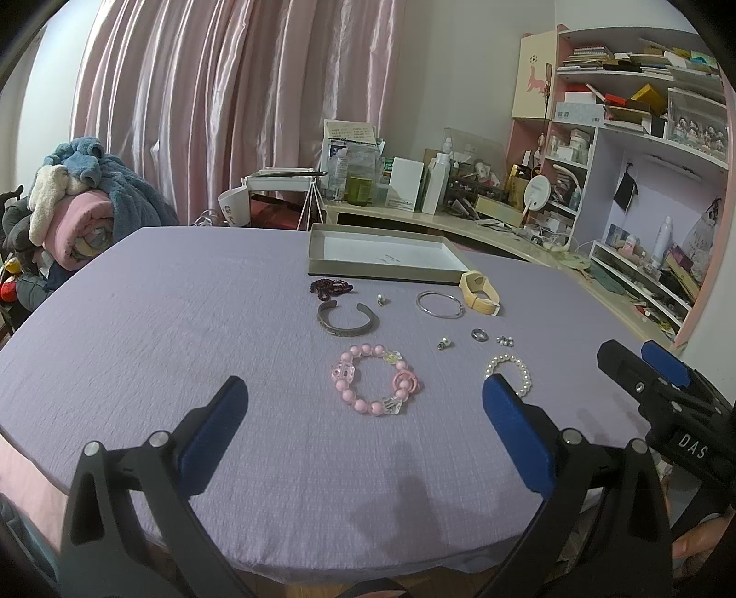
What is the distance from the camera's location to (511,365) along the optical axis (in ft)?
0.99

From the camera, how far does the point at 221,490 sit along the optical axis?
0.465ft

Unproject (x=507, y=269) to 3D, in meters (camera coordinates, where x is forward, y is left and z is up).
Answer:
(0.593, -0.323, 0.072)

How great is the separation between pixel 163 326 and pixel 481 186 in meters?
1.30

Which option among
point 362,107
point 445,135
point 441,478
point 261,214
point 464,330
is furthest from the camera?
point 445,135

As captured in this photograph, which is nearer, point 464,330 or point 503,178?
point 464,330

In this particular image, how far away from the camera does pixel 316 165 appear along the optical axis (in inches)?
44.19

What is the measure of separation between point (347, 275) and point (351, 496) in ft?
1.05

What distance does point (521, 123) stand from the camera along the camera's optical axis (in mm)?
1110

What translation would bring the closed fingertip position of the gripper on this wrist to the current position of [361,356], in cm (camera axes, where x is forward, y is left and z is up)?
(15.6, 0.6, -2.2)

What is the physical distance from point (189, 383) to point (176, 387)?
0.01m

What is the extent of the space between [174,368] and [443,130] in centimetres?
137.7

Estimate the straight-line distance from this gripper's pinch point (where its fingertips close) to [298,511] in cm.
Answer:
11.2

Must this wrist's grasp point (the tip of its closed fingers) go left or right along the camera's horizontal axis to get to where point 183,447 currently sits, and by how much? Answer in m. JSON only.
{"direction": "left", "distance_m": 0.051}

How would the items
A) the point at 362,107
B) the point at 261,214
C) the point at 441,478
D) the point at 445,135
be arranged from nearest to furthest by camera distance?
1. the point at 441,478
2. the point at 261,214
3. the point at 362,107
4. the point at 445,135

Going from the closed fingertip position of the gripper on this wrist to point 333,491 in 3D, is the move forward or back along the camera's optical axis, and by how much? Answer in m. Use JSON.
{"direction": "forward", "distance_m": 0.030}

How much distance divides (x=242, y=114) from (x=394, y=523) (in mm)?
1296

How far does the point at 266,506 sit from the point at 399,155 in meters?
1.34

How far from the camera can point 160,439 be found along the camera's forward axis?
0.194 ft

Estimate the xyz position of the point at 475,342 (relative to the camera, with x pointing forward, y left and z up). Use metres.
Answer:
(0.334, -0.136, -0.052)

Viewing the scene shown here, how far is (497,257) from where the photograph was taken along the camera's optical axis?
0.66 m

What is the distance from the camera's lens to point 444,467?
18.5cm

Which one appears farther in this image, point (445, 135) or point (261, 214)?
point (445, 135)

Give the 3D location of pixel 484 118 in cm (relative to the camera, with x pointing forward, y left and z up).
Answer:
(110.9, -58.7, 91.2)

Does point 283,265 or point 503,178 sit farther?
point 503,178

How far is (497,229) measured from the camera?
3.338 feet

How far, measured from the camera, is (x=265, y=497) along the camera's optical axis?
14.6 cm
